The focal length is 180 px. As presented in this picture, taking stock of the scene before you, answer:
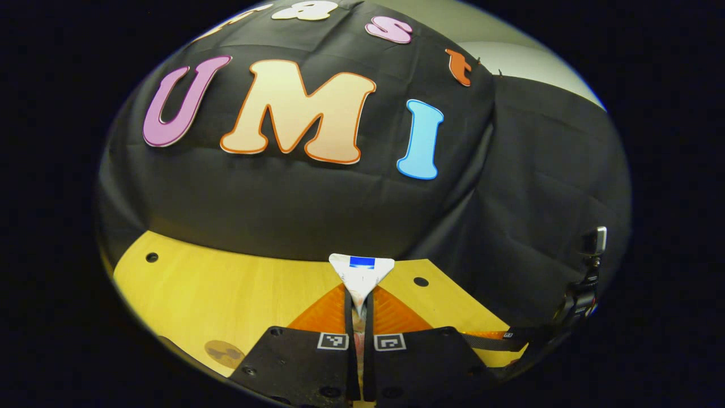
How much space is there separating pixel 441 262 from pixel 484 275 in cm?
23.2

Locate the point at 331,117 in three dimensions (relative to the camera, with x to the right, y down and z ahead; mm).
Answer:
(-78, -257, 399)

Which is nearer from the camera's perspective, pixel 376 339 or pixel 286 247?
pixel 376 339

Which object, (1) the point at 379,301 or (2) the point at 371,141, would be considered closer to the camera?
(1) the point at 379,301

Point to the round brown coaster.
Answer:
(225,353)

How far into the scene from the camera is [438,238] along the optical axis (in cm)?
67.8

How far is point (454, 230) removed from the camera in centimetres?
69.6

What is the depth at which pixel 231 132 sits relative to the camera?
0.308 meters

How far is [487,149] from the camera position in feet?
2.137

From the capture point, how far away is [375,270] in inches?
5.20

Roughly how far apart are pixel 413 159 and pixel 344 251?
0.386 metres

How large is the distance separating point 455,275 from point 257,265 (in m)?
0.841

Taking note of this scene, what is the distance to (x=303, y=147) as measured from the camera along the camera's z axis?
40.6 cm

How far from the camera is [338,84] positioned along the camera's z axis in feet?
1.208

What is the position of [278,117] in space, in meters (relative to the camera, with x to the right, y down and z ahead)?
(-0.196, -0.240, 0.347)

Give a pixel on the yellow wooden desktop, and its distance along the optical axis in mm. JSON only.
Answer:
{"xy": [226, 283], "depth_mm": 310}

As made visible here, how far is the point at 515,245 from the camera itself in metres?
0.554

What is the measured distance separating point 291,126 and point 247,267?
0.428m

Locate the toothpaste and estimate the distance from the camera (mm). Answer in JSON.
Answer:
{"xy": [361, 271], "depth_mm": 131}

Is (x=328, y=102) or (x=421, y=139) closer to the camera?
(x=328, y=102)
